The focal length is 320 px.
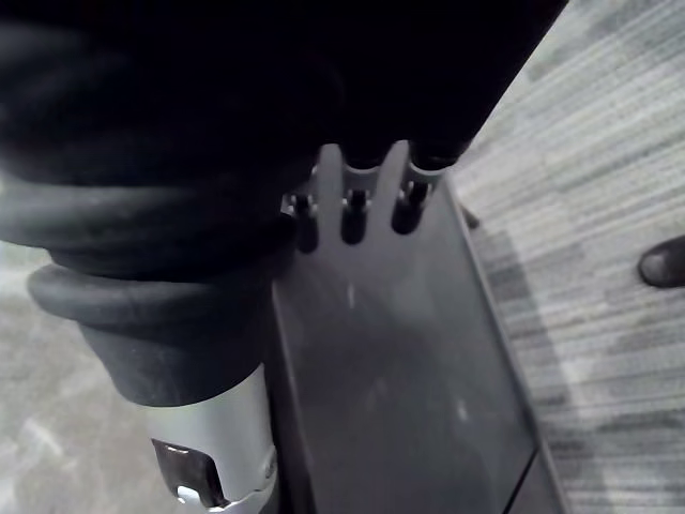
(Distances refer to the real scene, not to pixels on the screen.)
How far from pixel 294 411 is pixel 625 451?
0.608 m

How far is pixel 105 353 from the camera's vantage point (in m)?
0.067

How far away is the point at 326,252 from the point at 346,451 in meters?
0.107

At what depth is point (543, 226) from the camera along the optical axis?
565 millimetres

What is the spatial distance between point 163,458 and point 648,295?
0.636m

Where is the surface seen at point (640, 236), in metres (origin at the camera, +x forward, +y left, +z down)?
(0.477, -0.457, -0.051)

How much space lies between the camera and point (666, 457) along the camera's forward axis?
0.451 m

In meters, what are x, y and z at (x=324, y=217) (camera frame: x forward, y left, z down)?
(0.204, 0.005, -0.033)

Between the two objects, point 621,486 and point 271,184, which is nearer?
point 271,184

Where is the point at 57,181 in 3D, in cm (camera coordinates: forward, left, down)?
(4.8, 4.1, -1.3)

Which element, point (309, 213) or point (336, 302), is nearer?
point (309, 213)

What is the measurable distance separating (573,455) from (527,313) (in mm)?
238

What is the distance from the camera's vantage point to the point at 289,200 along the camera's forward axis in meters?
0.127

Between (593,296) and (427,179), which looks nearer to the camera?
(427,179)

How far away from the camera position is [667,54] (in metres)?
0.456

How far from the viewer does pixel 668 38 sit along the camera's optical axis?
1.489ft

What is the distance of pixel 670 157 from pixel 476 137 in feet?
0.963

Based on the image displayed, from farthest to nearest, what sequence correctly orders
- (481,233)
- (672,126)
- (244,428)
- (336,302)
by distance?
(481,233) → (672,126) → (336,302) → (244,428)

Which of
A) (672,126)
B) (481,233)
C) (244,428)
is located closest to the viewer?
(244,428)

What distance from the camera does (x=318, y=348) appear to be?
0.561ft

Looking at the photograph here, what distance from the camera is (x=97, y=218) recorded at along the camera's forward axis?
0.048 metres

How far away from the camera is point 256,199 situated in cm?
6.0

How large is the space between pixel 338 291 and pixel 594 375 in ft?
1.787
